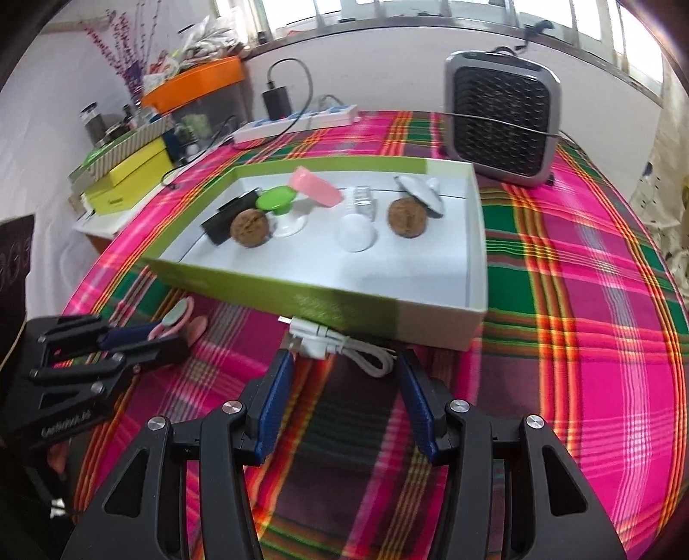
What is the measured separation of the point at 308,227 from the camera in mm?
208

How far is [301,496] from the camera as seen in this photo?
91 millimetres

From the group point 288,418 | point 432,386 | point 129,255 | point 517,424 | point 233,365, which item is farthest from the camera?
point 129,255

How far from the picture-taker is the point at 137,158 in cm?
36.3

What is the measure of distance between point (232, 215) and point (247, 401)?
17.9 centimetres

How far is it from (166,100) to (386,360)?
2.318 ft

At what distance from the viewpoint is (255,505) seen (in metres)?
0.09

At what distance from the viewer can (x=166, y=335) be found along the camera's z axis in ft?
0.45

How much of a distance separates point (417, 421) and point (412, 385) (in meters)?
0.01

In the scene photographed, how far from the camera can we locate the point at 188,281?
0.17 metres

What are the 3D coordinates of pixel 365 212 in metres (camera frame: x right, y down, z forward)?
(0.016, -0.055, 0.183)

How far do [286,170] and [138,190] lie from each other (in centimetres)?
40.2

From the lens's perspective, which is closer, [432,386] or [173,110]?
[432,386]

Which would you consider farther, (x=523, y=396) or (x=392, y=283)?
(x=392, y=283)

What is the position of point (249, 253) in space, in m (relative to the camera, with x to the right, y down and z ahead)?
(-0.074, -0.028, 0.200)

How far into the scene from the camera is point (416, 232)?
170 millimetres

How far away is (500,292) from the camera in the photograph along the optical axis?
0.14 meters

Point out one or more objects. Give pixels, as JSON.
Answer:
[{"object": "white USB cable", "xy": [340, 345]}]
